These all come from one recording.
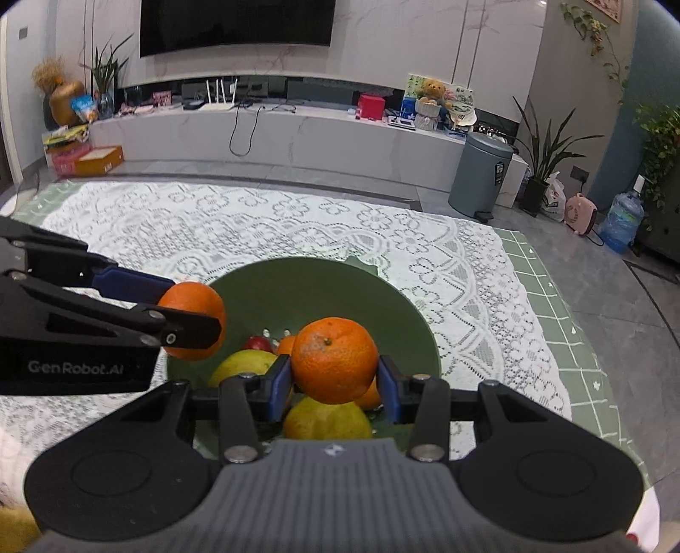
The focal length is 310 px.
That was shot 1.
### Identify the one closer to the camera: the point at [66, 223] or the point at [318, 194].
point at [66, 223]

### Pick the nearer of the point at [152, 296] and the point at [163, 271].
point at [152, 296]

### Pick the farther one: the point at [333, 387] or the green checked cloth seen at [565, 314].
green checked cloth seen at [565, 314]

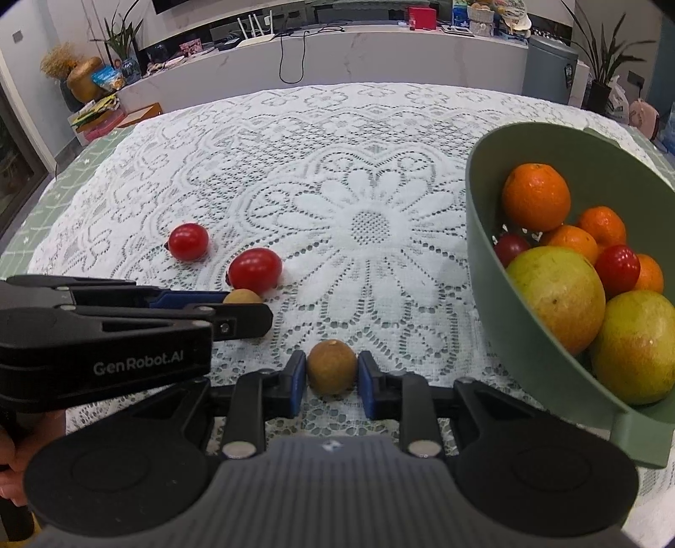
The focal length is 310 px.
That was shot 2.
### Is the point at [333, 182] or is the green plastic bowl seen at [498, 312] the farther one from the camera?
point at [333, 182]

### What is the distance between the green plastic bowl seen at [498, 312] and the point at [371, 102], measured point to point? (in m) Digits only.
0.354

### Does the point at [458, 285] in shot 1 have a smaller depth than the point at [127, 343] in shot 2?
No

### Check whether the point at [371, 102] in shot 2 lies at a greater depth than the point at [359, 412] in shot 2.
Yes

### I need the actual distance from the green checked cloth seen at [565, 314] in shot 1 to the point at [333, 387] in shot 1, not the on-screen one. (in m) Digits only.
0.450

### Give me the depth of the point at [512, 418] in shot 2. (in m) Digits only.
0.069

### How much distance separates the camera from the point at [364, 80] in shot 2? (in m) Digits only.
1.373

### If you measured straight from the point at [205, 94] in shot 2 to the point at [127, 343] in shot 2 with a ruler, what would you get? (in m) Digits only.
1.926

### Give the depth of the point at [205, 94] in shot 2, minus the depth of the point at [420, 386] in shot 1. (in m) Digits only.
1.394

